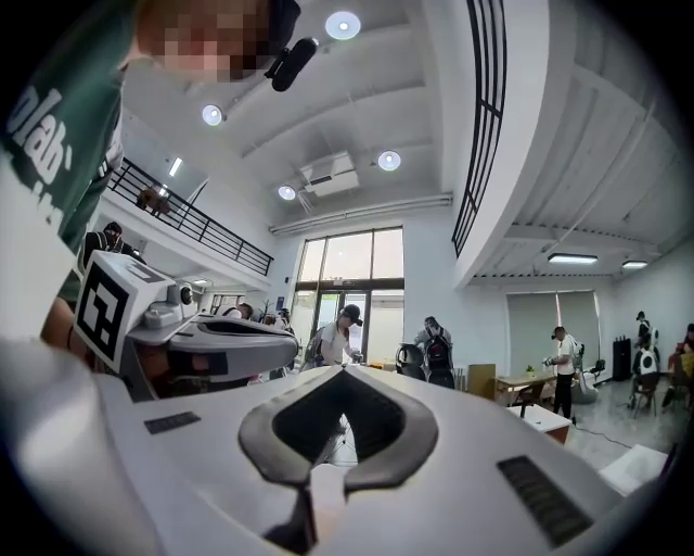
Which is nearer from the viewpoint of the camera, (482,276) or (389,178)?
(482,276)

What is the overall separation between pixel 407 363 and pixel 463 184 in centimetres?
337.1

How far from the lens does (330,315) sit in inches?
173.52

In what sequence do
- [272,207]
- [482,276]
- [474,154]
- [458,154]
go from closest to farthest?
1. [474,154]
2. [458,154]
3. [482,276]
4. [272,207]

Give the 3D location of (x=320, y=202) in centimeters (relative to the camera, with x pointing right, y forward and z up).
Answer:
(-89.5, 512.7, 274.1)

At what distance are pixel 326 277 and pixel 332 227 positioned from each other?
1.60 meters

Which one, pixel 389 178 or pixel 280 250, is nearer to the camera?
pixel 389 178

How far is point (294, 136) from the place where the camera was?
3.34 m

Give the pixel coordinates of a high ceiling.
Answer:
[357,98]

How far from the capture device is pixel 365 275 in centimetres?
437.9

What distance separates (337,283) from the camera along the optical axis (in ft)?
14.96

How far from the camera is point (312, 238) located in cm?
537.8

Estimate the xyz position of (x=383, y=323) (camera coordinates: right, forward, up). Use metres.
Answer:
(0.880, 3.862, -0.946)

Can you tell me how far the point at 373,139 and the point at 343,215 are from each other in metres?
2.19

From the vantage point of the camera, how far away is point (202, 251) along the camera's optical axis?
3.22 m

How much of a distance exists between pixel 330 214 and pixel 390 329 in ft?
11.71

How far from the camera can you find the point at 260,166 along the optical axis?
13.686 ft

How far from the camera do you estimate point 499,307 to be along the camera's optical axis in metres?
2.67
